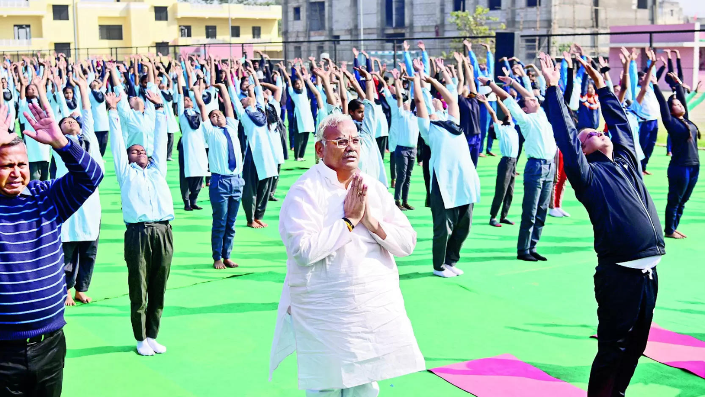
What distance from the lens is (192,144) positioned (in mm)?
10719

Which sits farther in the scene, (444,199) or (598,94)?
(444,199)

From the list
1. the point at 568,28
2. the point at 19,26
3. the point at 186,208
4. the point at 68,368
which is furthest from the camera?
the point at 19,26

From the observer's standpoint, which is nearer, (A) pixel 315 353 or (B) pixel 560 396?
(A) pixel 315 353

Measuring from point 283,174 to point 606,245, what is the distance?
10478mm

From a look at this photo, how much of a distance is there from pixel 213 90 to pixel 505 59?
609 centimetres

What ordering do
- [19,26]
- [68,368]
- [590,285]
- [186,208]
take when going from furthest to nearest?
[19,26] → [186,208] → [590,285] → [68,368]

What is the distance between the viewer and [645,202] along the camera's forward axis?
4848 mm

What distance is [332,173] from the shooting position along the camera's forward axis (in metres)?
3.87

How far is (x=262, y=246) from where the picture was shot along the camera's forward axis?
9.55 m

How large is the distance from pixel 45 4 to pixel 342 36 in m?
21.1

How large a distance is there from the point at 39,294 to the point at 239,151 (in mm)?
5218

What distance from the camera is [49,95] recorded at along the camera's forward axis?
15297 millimetres

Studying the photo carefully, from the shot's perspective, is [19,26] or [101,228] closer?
[101,228]

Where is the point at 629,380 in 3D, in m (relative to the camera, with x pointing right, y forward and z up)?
(1.71, 4.81, -1.12)

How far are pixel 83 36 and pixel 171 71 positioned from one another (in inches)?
1437

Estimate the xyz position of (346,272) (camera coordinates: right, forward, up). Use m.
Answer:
(-0.03, 3.70, -0.35)

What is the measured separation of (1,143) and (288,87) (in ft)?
47.8

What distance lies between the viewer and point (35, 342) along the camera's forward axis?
362cm

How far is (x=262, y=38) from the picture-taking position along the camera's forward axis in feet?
197

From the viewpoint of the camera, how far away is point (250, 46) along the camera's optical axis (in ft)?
165

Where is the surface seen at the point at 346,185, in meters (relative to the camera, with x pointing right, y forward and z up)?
(-0.03, 3.93, 0.07)

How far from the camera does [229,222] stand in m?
8.58
